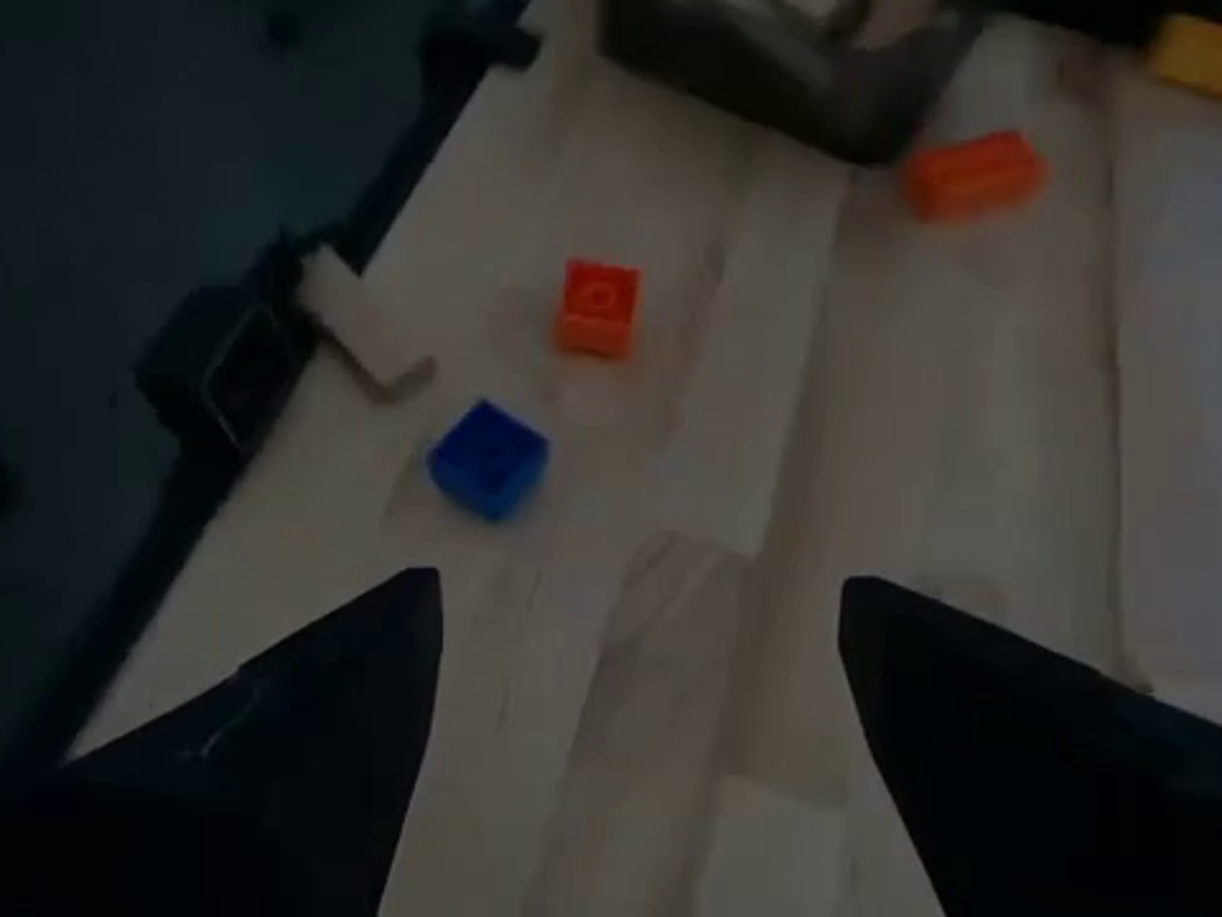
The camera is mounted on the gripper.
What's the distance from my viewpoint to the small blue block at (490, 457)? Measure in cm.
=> About 29.7 cm from the camera.
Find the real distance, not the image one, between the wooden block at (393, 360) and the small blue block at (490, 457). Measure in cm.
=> My estimate is 6.3 cm.
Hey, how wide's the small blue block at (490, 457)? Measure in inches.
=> I'd put it at 1.5 in.
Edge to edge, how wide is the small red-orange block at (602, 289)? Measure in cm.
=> Something like 3.0 cm.
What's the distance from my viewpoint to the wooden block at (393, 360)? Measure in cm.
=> Maybe 32.6 cm.
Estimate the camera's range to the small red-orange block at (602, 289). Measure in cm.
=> Roughly 34.2 cm from the viewpoint.
